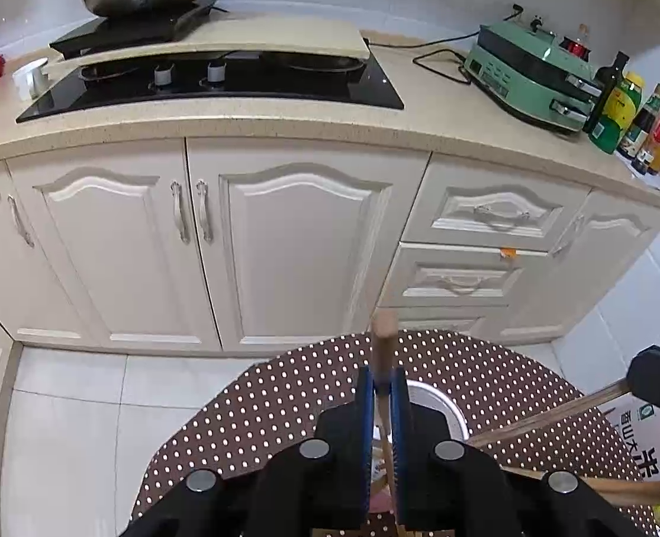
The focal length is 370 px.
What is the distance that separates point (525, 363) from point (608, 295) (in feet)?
3.008

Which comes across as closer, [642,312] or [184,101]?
[184,101]

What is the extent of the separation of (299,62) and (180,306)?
1.978ft

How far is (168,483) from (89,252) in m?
0.605

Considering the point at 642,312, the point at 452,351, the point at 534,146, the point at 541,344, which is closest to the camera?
the point at 452,351

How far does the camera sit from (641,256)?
0.823 meters

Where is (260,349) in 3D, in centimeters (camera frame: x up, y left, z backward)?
(-22.7, 20.1, -101.5)

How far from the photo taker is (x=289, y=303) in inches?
33.77

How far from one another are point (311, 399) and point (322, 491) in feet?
0.868

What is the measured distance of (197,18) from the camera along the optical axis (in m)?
0.583

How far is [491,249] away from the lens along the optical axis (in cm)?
76.8

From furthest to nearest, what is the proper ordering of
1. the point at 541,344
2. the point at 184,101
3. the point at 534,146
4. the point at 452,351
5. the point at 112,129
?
the point at 541,344, the point at 534,146, the point at 184,101, the point at 112,129, the point at 452,351

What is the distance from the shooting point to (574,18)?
2.492 feet

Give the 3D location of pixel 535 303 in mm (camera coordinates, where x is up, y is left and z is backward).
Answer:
(-101, -611, -965)

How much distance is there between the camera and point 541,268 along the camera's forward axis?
83.6 cm

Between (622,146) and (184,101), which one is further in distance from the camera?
(622,146)

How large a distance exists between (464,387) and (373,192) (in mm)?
390

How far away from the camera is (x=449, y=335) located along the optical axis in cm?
39.0

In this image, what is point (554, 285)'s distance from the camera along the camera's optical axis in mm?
904

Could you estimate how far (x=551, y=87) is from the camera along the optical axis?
0.591 metres

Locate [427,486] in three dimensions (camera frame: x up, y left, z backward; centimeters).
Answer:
(-4.7, -1.9, -6.6)

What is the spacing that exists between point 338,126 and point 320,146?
0.047 m

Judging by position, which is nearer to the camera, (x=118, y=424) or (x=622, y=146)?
(x=622, y=146)
